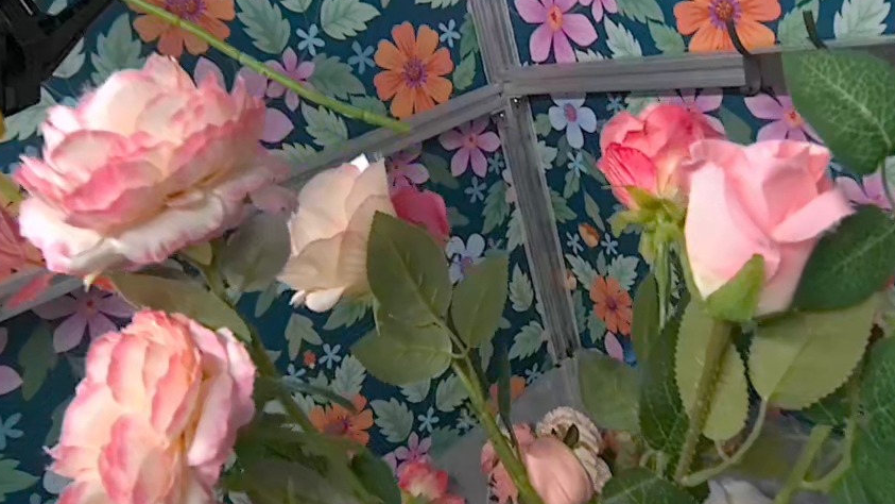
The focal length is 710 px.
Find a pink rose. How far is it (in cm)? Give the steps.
Pixel: (159, 410)
Edges: (73, 398), (229, 457)
Size in the image = sqrt((229 - 73)^2 + (457 - 398)^2) = 167 px
Physical size ≈ 4.8 cm
Depth = focal length * physical size / size in the image = 710 * 4.8 / 167 = 20.4 cm
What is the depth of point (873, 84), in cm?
23.6
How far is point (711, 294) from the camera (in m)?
0.24
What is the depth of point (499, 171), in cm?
104.5
